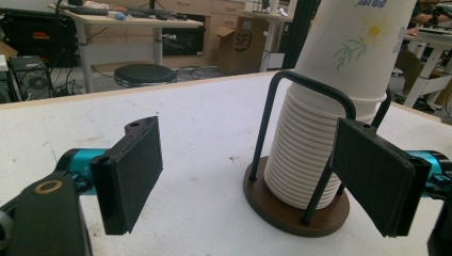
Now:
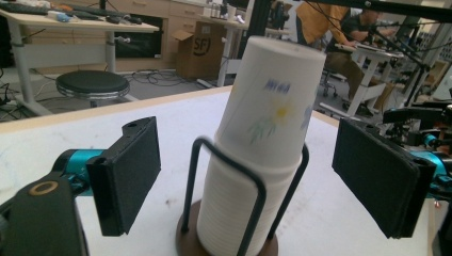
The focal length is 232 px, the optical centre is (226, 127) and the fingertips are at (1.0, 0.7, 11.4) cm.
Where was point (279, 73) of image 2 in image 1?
out of view
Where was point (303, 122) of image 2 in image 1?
[396, 43]
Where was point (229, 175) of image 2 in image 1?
[309, 108]
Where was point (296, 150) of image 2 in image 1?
[385, 79]
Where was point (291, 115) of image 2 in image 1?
[384, 35]
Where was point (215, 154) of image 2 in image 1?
[297, 82]
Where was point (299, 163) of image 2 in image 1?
[383, 98]
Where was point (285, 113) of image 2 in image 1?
[378, 32]
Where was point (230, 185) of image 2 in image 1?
[310, 119]
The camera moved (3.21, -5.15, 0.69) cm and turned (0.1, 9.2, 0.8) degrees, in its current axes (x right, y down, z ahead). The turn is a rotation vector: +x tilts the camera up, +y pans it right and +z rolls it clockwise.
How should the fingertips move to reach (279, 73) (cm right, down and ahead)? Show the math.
In image 1: out of view, so can't triangulate
Estimated depth ≈ 14.5 cm
Right of the camera = (x − centre x) × depth ÷ focal length = (279 − 226) × 14.5 ÷ 232 = 3.3 cm
Down from the camera = (y − centre y) × depth ÷ focal length = (73 − 127) × 14.5 ÷ 232 = -3.4 cm
Offset = (right, down, depth) − fingertips = (3.3, -3.4, 14.5) − (1.0, 0.7, 11.4) = (2.3, -4.1, 3.1) cm
Between the fingers? no
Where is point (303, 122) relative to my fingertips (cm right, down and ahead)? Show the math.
In image 1: (396, 43)
Lens distortion: small
With the camera's turn undone = (396, 43) rotated by (-0.1, -9.2, -0.8) degrees = (343, 49)
Shift in y = 49 − 122 = -73 px
Pixels from centre = 49 − 127 = -78 px
Depth = (focal length × move down − pixels from centre × move ahead) ÷ shift = (232 × (-5.15) − (-78) × 0.69) ÷ (-73) = (-1194.8 − (-53.82)) ÷ (-73) = -1140.98 ÷ (-73) = 15.6 cm
Right of the camera = (x − centre x) × depth ÷ focal length = (303 − 226) × 15.6 ÷ 232 = 5.2 cm
Down from the camera = (y − centre y) × depth ÷ focal length = (122 − 127) × 15.6 ÷ 232 = -0.3 cm
Offset = (right, down, depth) − fingertips = (5.2, -0.3, 15.6) − (1.0, 0.7, 11.4) = (4.2, -1.0, 4.2) cm
Between the fingers? no
